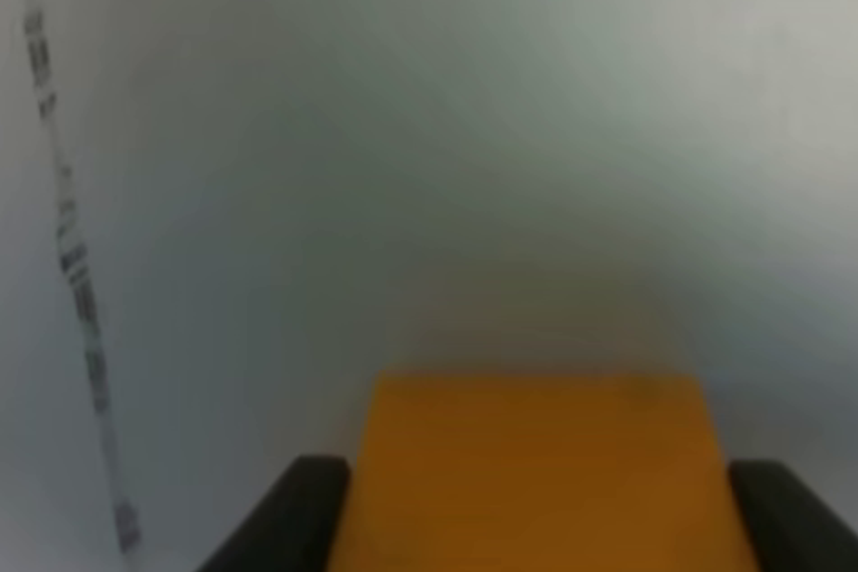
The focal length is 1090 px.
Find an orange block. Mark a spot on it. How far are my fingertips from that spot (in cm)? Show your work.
Where the fingertips would meet: at (541, 499), depth: about 12.4 cm
Orange block: at (534, 515), depth: about 10.6 cm
Ahead = object depth - fingertip depth = 10.6 - 12.4 = -1.8 cm
Right of the fingertips: about -0.1 cm
Down from the fingertips: about -0.3 cm
Distance = sqrt(ahead^2 + right^2 + down^2) = sqrt((-1.8)^2 + (-0.1)^2 + (-0.3)^2) = 1.8 cm
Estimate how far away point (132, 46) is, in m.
0.123
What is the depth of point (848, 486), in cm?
14.5
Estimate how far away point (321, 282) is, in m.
0.133
